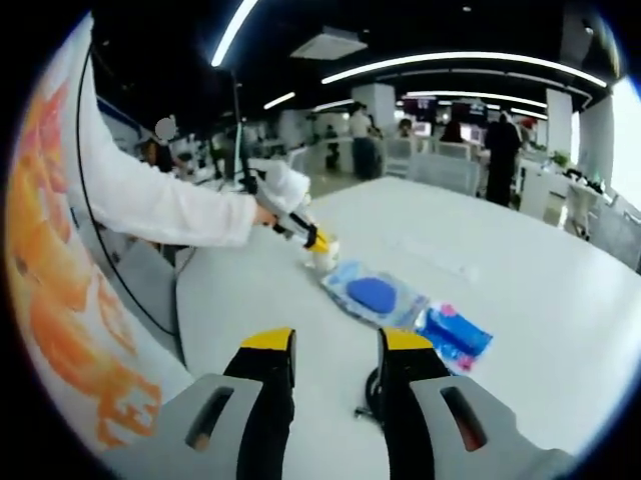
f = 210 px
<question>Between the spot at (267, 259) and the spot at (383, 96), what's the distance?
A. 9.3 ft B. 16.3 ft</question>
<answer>B.</answer>
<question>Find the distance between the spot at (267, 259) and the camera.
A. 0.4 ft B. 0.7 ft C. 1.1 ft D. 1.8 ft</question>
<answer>D.</answer>
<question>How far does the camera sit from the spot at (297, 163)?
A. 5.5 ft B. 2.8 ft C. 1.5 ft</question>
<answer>A.</answer>
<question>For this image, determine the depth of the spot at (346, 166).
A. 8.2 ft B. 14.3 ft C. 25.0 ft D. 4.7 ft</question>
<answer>B.</answer>
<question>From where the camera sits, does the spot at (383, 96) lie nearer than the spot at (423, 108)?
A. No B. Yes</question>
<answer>A.</answer>
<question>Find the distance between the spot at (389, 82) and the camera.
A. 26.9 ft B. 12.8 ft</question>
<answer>B.</answer>
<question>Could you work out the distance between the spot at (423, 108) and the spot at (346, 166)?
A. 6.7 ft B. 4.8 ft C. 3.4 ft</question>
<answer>A.</answer>
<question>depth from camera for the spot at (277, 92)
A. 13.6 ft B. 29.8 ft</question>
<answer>A.</answer>
